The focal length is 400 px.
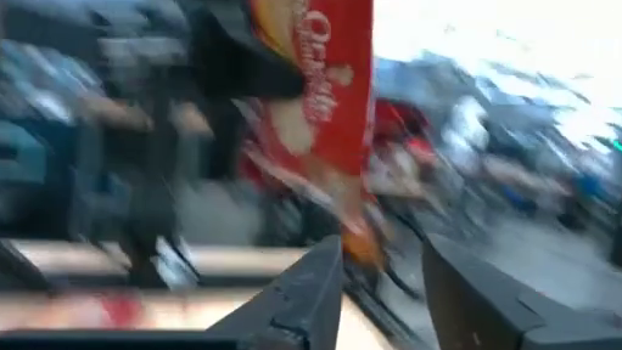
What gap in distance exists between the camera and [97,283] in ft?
2.007

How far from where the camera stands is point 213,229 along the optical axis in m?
3.169

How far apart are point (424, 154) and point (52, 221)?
3128mm

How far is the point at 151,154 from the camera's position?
606 millimetres

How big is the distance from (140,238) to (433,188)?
371.4 centimetres

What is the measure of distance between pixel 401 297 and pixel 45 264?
2.542m

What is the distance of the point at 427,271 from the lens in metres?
0.095

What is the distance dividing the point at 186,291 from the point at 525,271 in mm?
3886

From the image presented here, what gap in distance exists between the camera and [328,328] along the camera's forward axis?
0.246 feet

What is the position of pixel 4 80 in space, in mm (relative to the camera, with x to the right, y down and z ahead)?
(-1853, -571, 2533)

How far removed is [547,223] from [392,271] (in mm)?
2102

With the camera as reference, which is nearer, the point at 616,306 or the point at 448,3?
the point at 616,306

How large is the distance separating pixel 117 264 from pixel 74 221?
2.128 metres

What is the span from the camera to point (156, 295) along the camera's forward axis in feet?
2.069

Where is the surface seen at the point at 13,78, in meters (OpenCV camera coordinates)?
(-1.798, -0.587, 2.534)

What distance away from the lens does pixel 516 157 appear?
13.132 ft

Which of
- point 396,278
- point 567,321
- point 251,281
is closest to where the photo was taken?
point 567,321

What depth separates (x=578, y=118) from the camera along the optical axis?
383.1 cm

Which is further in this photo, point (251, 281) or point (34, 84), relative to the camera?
point (34, 84)

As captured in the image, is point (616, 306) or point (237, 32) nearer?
point (237, 32)

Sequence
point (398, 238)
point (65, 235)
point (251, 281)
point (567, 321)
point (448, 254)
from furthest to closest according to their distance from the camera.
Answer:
point (398, 238) → point (65, 235) → point (251, 281) → point (448, 254) → point (567, 321)

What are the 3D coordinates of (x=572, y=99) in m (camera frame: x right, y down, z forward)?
(2.682, -0.782, 3.815)

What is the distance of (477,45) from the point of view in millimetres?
3850
